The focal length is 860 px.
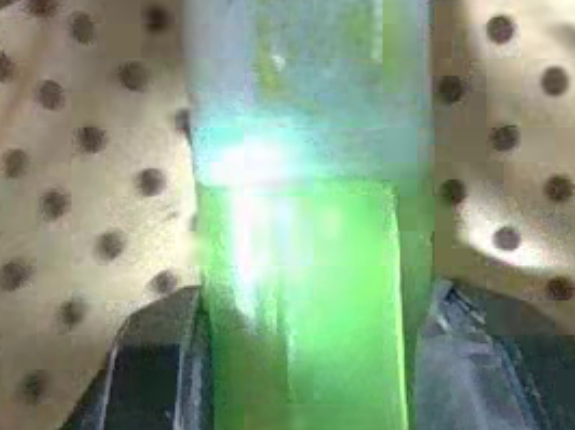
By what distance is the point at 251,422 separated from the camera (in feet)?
0.307

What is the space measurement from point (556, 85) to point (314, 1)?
0.038 m

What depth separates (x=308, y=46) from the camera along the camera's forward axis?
88mm

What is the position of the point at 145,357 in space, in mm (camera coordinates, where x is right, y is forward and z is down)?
(-13, 78, 13)

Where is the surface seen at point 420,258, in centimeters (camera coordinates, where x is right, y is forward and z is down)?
(1.4, 9.4, 0.5)

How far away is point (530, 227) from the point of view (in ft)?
0.379

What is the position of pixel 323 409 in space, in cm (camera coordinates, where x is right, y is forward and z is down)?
(0.4, 9.3, 2.1)

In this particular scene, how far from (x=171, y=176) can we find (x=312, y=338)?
3.3 centimetres

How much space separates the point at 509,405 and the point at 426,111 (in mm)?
34

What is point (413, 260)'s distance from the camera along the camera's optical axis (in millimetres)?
94

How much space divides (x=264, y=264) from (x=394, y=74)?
0.079ft

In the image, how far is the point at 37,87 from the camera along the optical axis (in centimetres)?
10.6

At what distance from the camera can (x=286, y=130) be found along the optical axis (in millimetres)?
89

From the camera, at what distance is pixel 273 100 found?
8.8 centimetres

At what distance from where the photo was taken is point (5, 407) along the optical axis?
0.104 m

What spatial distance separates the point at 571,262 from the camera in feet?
0.380

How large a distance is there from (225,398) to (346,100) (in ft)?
0.115
